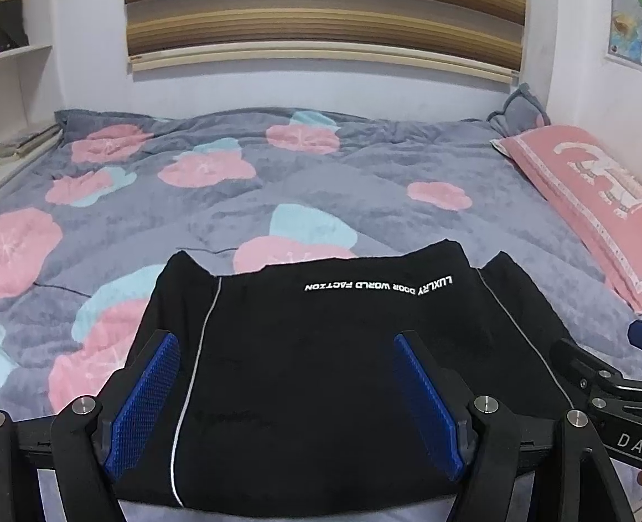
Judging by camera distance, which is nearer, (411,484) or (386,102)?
(411,484)

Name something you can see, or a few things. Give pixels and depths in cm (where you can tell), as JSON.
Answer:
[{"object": "black garment", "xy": [329, 363], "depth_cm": 29.9}, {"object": "pink pillow", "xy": [600, 202]}, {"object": "bed", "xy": [213, 196], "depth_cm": 66.0}]

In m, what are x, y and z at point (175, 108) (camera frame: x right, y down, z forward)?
(-0.476, -0.503, 0.975)

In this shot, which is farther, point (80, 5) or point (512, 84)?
point (512, 84)

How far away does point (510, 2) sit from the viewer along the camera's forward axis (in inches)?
30.88

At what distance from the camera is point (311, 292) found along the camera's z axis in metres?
0.361

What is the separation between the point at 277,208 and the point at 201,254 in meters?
0.186

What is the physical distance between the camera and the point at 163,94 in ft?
3.072

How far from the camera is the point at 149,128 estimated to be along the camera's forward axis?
0.942m

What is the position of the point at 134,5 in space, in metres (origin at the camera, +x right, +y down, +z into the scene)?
(-0.556, -0.780, 0.708)

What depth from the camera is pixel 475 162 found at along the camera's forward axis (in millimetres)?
883

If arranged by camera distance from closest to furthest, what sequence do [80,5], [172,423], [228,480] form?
[228,480]
[172,423]
[80,5]

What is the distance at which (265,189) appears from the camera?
708mm

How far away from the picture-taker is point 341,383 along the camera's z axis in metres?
0.285

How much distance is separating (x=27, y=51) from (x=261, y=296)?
1.099m

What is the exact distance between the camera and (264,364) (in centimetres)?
29.9

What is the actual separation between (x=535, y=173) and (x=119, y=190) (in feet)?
3.515

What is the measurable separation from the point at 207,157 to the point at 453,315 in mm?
697
